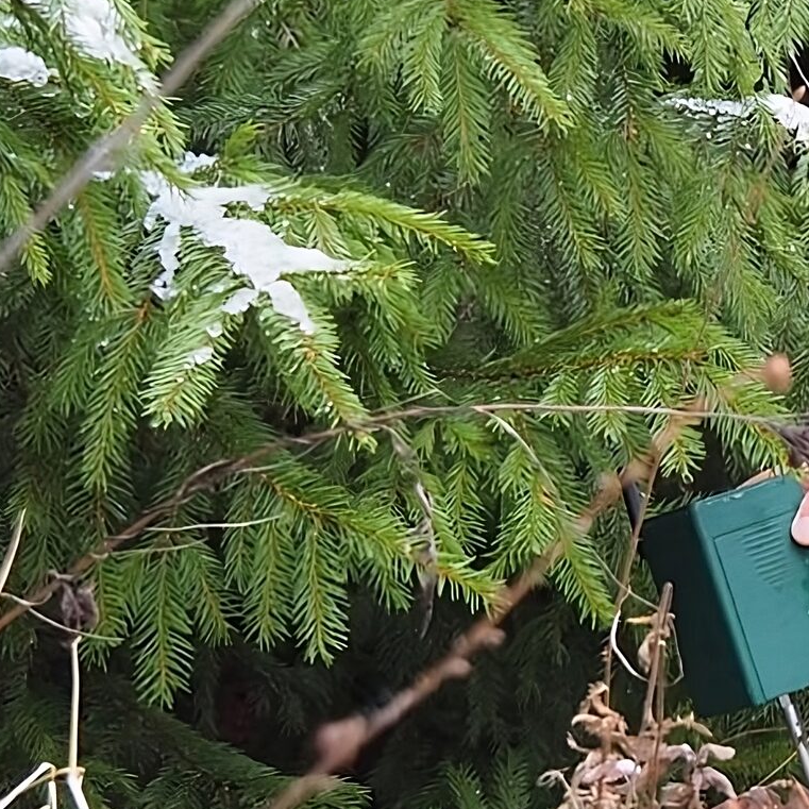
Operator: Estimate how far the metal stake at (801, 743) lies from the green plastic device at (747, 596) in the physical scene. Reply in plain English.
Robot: That's roughly 0.10 m.
